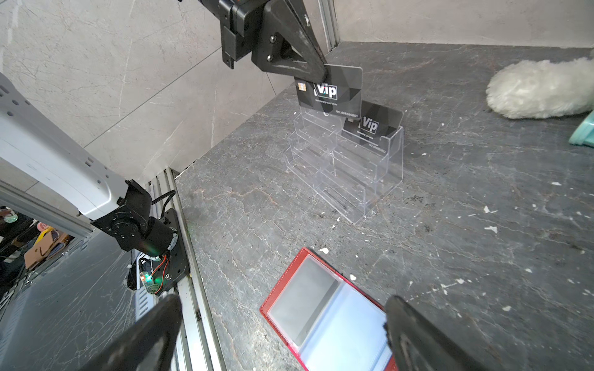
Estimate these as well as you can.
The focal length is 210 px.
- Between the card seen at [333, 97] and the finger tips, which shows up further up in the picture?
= the card seen at [333, 97]
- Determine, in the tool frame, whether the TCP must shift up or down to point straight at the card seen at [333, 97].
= up
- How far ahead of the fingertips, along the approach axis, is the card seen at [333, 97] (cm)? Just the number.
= 18.7
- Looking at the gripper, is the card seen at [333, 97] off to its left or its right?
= right
